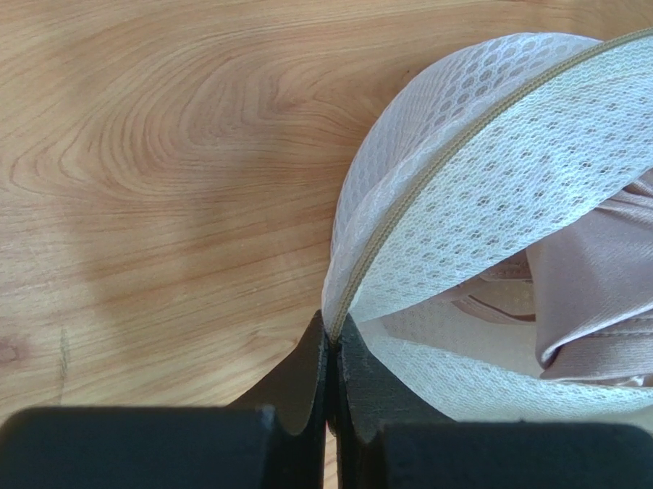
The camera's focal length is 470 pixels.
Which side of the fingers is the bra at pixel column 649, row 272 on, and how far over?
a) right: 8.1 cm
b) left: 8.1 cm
a)

